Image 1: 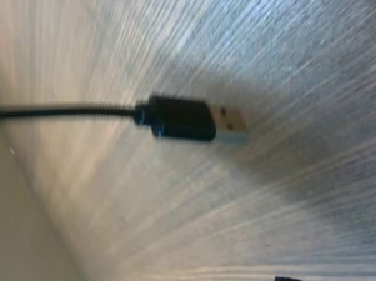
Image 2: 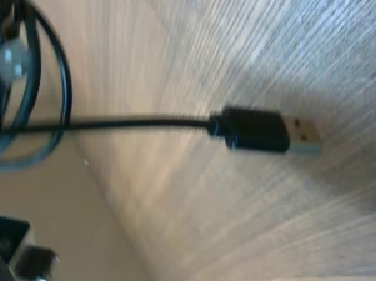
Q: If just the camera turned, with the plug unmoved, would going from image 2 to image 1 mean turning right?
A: Yes.
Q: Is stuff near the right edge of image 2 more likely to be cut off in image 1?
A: No.
